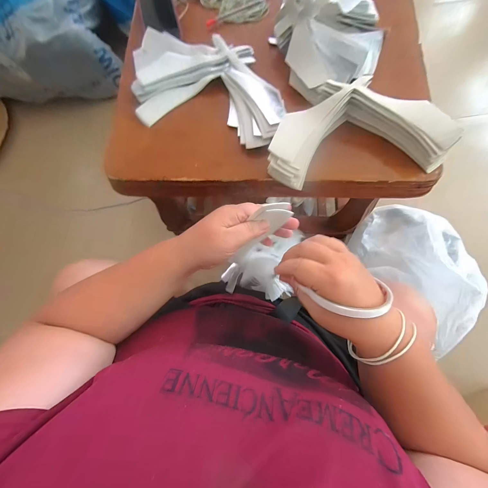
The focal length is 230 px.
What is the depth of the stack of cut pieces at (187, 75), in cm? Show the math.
Endpoints: (134, 69), (284, 103)
Real size ≈ 29.9 cm
Apparent size = √((284 - 134)² + (103 - 69)²) = 154 px
Depth = focal length · real size / apparent size = 230 · 29.9 / 154 = 44.7 cm
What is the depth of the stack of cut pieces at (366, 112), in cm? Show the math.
Endpoints: (267, 156), (462, 130)
Real size ≈ 33.8 cm
Apparent size = √((462 - 267)² + (156 - 130)²) = 197 px
Depth = focal length · real size / apparent size = 230 · 33.8 / 197 = 39.5 cm
